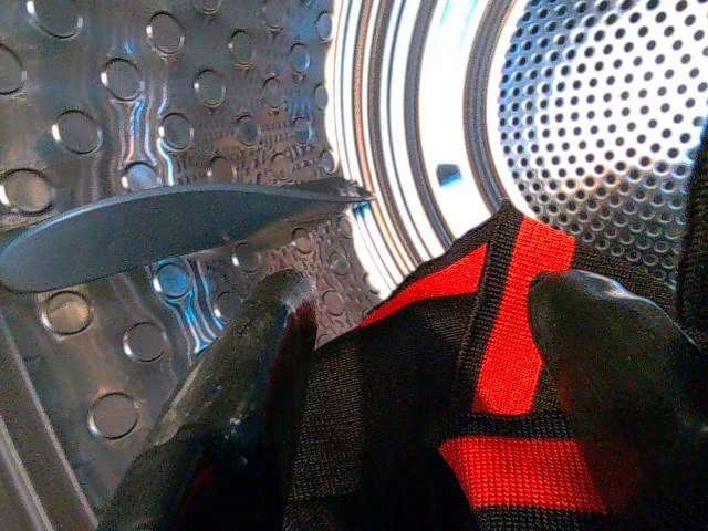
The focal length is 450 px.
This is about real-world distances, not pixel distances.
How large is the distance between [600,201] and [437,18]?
23.0 centimetres

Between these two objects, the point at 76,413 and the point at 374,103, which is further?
the point at 374,103

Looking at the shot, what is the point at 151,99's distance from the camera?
0.258 metres

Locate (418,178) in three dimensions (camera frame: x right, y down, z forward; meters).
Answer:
(0.066, -0.083, 0.456)

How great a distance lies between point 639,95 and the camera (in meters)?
0.384

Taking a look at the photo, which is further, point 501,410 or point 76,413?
point 76,413

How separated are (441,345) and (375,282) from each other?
326mm

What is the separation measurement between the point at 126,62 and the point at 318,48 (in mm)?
211

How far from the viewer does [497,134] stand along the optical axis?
0.448 metres

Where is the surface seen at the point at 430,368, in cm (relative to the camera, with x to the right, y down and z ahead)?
(2.0, 2.8, 11.5)

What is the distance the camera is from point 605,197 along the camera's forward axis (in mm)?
414

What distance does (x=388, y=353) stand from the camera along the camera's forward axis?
12.1 cm

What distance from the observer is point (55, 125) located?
0.206m

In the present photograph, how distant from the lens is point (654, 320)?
0.233 ft

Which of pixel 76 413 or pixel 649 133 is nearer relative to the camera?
pixel 76 413

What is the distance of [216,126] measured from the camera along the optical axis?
1.020 ft

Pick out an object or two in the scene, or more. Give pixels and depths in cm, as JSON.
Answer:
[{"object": "washing machine drum", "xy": [133, 100], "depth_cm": 24.7}, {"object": "red-and-black garment", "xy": [486, 365], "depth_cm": 10.9}]

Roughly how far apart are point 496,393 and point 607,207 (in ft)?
1.249
